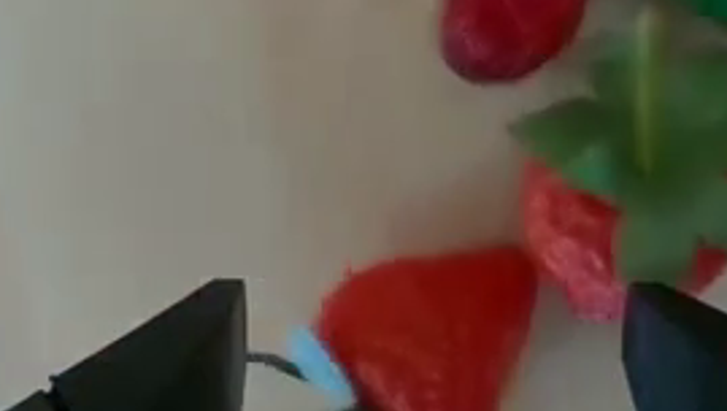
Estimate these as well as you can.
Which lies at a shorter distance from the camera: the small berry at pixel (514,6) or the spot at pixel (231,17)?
the small berry at pixel (514,6)
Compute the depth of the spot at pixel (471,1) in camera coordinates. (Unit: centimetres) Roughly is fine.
roughly 13 cm
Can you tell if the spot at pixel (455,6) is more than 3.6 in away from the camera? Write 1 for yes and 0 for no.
1
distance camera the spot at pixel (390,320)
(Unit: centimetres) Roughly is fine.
roughly 13 cm
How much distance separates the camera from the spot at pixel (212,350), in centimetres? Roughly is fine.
roughly 9 cm
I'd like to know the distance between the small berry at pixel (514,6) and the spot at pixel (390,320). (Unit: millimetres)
roughly 51 mm
